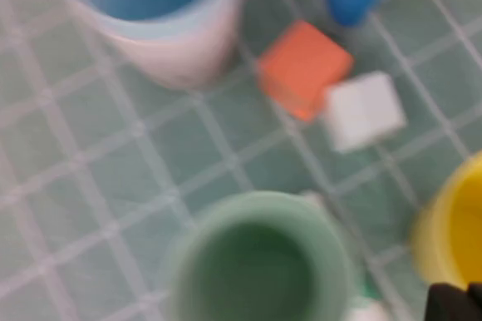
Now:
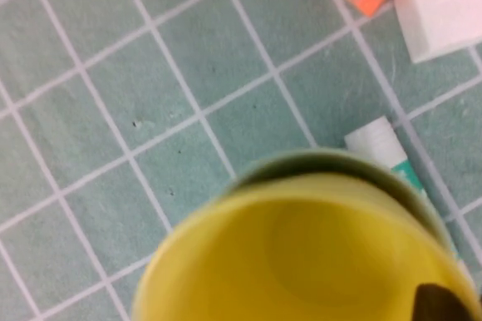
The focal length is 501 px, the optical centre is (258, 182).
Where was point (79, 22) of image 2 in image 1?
[83, 129]
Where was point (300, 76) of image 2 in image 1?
[256, 166]
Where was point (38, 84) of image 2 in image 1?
[47, 177]
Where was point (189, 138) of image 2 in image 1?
[170, 215]
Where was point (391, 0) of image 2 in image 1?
[320, 112]
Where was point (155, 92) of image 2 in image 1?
[143, 180]
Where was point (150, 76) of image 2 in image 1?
[139, 169]
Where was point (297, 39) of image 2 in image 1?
[253, 139]
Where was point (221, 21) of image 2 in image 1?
[195, 127]
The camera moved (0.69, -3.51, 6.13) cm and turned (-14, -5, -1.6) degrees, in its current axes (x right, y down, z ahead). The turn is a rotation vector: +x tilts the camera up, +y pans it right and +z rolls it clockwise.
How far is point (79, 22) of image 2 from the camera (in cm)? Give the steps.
Match in image 1: (83, 129)
Lens distortion: small
With the camera's turn undone = (83, 129) rotated by (14, 5, 1.6) degrees = (126, -2)
Shift in x = 126 - 79 = 47 px
Pixels from centre = 126 - 258 = -132 px
Depth = (focal length * move right - pixels from centre * move ahead) / shift = (501 * 0.69 - (-132) * 6.13) / 47 = (345.69 - (-809.16)) / 47 = 1154.85 / 47 = 24.6 cm
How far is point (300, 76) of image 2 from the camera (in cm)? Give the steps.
Match in image 1: (256, 166)
Lens distortion: small
With the camera's turn undone = (256, 166) rotated by (14, 5, 1.6) degrees = (303, 40)
Shift in y = 40 - 76 = -36 px
Pixels from centre = 40 - 182 = -142 px
Depth = (focal length * move down - pixels from centre * move ahead) / shift = (501 * (-3.51) - (-142) * 6.13) / (-36) = (-1758.51 - (-870.46)) / (-36) = -888.05 / (-36) = 24.7 cm
